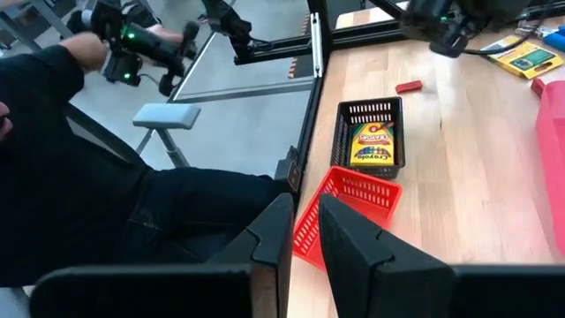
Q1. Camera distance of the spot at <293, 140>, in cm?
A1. 179.3

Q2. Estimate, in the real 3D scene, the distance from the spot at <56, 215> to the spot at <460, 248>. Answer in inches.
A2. 29.3

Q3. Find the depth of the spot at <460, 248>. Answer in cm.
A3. 37.7

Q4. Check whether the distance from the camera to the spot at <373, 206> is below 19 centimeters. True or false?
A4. false

